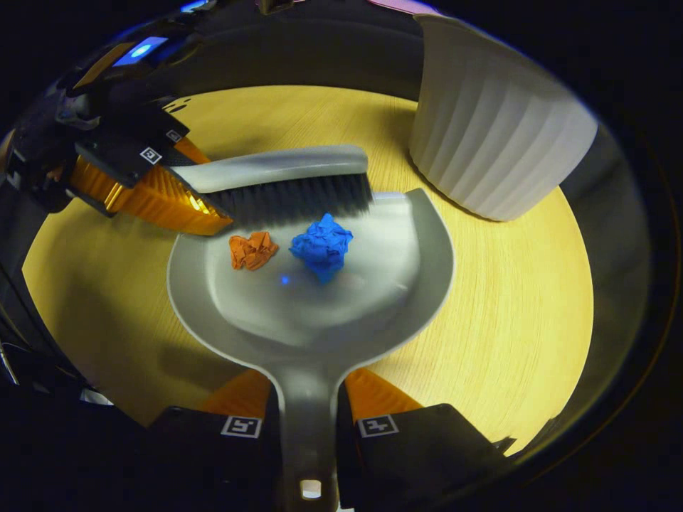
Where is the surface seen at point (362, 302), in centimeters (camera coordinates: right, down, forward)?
(1.5, 3.6, 15.2)

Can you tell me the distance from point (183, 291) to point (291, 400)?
102 millimetres

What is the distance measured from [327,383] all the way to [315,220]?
0.126 metres

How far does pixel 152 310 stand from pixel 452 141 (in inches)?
12.65

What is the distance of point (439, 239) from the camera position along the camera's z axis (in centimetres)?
14.5

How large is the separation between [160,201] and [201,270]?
0.231 feet

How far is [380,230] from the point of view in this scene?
17.1 centimetres

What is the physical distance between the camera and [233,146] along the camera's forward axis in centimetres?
24.8

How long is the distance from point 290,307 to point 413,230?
11.1cm

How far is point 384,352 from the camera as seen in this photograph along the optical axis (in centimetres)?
10.9

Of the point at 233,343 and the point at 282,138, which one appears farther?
the point at 282,138

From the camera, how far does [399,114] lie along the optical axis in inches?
12.59

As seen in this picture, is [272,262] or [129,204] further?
[272,262]

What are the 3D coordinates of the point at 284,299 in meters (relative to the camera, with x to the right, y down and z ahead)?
(-0.039, 0.034, 0.150)

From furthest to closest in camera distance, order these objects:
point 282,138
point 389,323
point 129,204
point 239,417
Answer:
1. point 282,138
2. point 389,323
3. point 129,204
4. point 239,417

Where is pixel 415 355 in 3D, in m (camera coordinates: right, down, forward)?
(0.058, 0.083, 0.150)

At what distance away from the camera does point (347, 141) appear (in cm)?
26.0

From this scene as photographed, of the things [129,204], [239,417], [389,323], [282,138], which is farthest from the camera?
[282,138]

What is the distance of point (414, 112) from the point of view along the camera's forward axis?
334 millimetres

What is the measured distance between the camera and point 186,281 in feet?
0.420

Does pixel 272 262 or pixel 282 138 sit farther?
pixel 282 138

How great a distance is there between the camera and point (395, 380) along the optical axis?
0.463ft

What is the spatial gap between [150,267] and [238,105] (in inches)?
15.26
